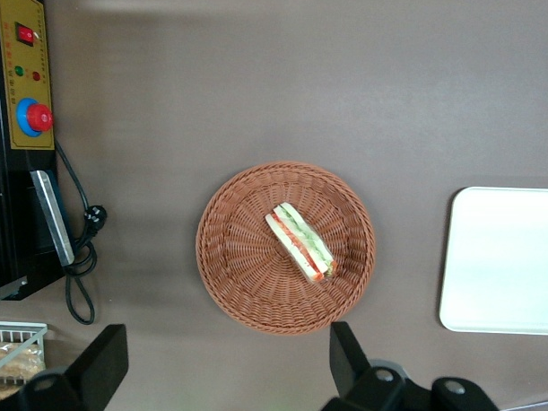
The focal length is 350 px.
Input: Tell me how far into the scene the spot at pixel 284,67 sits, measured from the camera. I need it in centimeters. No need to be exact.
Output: 58 centimeters
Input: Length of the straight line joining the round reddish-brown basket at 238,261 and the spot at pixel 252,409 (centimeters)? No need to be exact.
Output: 31 centimeters
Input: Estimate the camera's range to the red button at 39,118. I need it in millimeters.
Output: 552 millimeters
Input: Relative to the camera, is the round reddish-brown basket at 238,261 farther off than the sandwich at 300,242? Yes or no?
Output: yes
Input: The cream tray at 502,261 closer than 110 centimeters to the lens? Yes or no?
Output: yes
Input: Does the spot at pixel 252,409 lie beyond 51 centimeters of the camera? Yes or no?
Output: yes
